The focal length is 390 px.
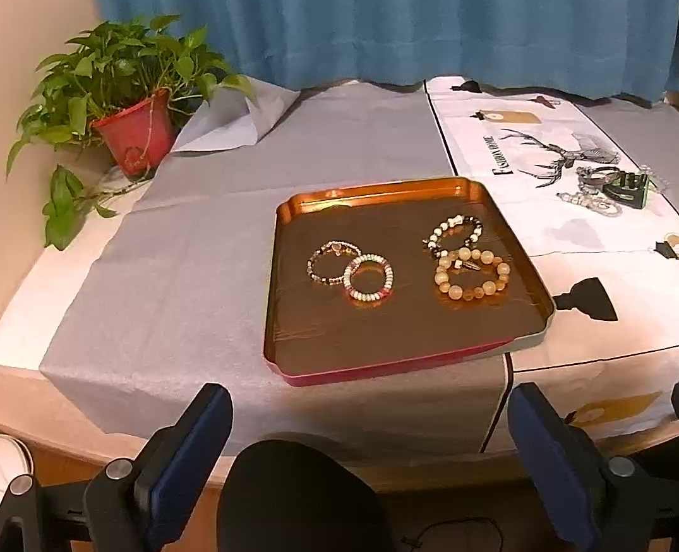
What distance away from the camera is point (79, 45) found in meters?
0.491

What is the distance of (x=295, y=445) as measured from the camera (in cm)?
30.9

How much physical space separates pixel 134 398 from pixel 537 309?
1.323 feet

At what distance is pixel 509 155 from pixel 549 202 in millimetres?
129

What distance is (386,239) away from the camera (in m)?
0.421

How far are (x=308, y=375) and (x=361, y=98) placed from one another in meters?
0.646

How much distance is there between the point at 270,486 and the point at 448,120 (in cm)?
62.3

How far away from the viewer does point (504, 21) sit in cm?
58.0

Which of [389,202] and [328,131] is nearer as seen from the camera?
[389,202]

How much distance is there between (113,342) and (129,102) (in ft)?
1.449

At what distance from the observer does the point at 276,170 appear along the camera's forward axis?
57.2 cm

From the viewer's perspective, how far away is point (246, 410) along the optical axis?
32.7 cm

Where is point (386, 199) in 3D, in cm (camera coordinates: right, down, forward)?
(5.8, -9.4, 47.2)

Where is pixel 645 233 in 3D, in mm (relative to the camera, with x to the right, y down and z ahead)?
(374, -54, 369)

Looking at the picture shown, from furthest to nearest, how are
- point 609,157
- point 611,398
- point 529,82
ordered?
point 529,82
point 609,157
point 611,398

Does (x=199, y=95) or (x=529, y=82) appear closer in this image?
(x=199, y=95)

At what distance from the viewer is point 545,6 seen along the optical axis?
545 millimetres

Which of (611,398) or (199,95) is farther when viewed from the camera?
(199,95)

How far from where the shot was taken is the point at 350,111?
0.710 m

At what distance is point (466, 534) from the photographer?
593mm

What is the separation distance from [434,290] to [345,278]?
86mm

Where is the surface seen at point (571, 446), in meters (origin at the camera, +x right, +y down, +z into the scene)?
(0.054, 0.041, 0.074)

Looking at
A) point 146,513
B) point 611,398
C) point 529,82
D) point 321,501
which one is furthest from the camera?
point 529,82
